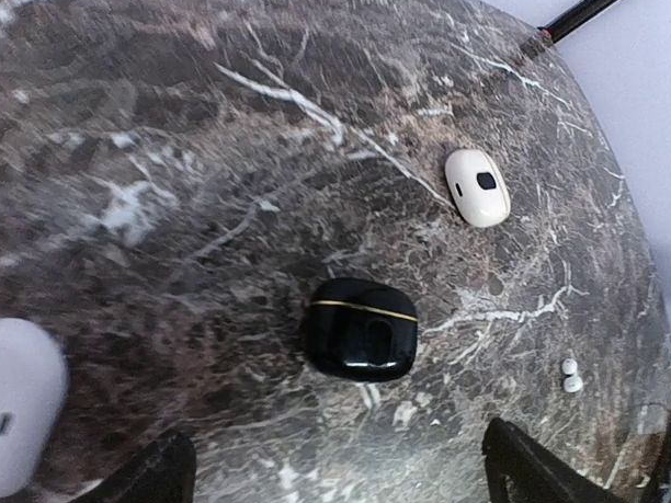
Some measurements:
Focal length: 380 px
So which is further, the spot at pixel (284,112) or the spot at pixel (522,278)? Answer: The spot at pixel (522,278) is further away.
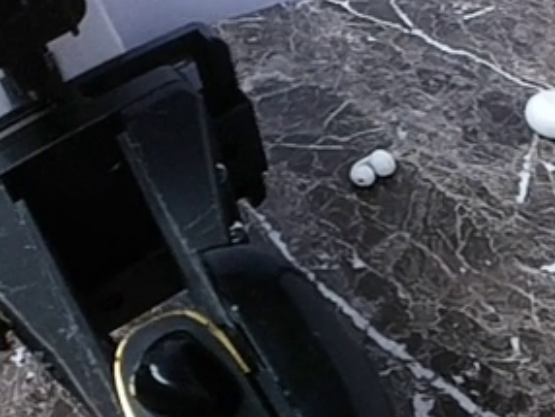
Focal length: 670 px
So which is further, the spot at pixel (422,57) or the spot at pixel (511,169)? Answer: The spot at pixel (422,57) is further away.
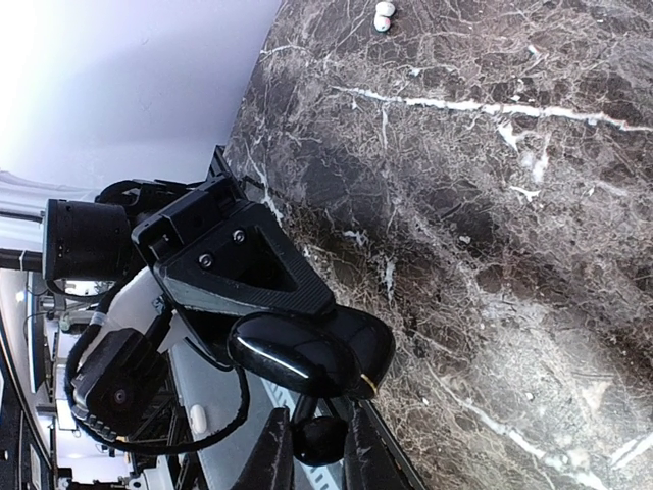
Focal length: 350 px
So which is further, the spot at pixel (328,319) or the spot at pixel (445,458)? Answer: The spot at pixel (445,458) is further away.
